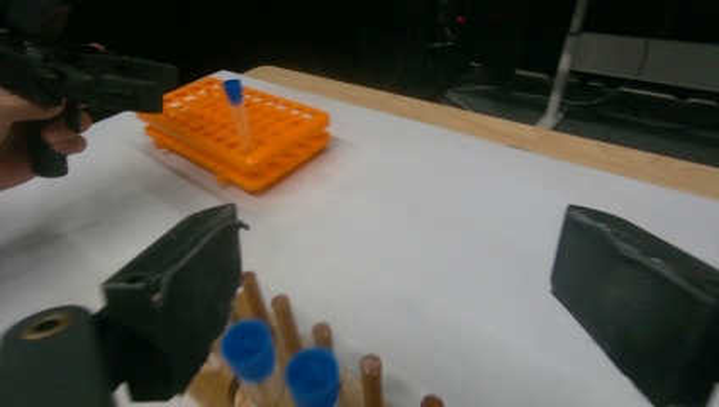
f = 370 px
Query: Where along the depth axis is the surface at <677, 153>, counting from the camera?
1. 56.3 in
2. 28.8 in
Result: 1.
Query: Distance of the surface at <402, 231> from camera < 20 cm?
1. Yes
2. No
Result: 2.
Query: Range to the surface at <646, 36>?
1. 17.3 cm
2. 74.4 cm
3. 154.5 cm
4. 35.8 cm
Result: 3.
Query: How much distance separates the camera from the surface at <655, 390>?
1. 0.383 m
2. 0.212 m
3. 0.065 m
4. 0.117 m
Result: 3.
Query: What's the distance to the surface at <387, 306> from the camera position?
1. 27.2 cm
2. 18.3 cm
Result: 1.
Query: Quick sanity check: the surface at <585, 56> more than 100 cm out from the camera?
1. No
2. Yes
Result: 2.
